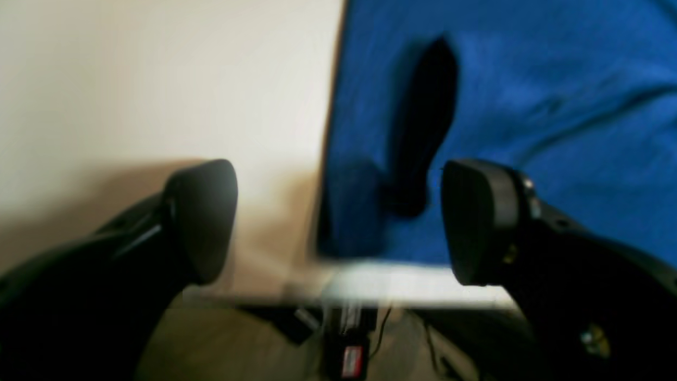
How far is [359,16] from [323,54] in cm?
2.5

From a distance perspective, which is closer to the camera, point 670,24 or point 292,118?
point 292,118

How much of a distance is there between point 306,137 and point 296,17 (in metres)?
0.049

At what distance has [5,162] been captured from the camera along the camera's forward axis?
0.099 metres

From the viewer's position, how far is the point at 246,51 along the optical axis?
119 mm

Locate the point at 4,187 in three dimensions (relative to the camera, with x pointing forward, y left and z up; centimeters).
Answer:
(10.0, 11.3, 0.1)

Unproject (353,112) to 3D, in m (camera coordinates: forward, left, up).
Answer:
(0.131, -0.007, 0.035)

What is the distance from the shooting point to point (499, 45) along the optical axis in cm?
15.3

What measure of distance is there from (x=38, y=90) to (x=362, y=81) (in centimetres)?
11.8

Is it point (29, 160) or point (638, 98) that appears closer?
point (29, 160)

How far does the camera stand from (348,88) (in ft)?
0.425

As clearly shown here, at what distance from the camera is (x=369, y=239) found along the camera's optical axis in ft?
0.442

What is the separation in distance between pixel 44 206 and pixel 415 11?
170 mm

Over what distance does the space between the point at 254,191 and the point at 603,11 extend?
223 mm

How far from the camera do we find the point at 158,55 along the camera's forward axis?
111 millimetres

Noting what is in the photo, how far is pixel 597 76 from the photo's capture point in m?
0.166

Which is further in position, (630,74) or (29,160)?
(630,74)

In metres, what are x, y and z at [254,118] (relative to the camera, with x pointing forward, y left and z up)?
(0.120, 0.034, 0.029)

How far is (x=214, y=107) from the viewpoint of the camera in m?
0.116

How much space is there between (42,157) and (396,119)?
0.136 metres

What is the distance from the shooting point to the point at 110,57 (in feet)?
0.351
